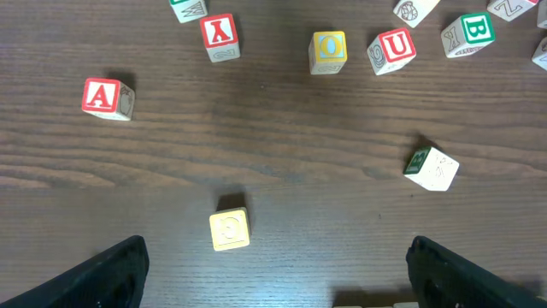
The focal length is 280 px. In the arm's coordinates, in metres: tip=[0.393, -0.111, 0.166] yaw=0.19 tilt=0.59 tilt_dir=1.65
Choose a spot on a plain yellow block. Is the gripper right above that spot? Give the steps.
Plain yellow block: at (229, 230)
Where the gripper would land: (261, 213)
Offset right in the image ≈ -0.028 m
Offset up in the image ≈ -0.012 m
Image right, in the arm's axes = (cos(yaw), sin(yaw)) = (cos(0.19), sin(0.19)) = (0.982, 0.189)
Image up, in the arm's axes = (-sin(yaw), cos(yaw)) = (-0.189, 0.982)
Move = offset right × image right + offset up × image up = -0.028 × (0.982, 0.189) + (-0.012) × (-0.189, 0.982) = (-0.025, -0.017) m
New position = tip + move = (0.393, -0.111) + (-0.025, -0.017) = (0.368, -0.128) m
Distance to move = √((-0.025)² + (-0.017)²) = 0.030 m
Lined up (within 0.02 m)? 0.030 ≥ 0.02, so no
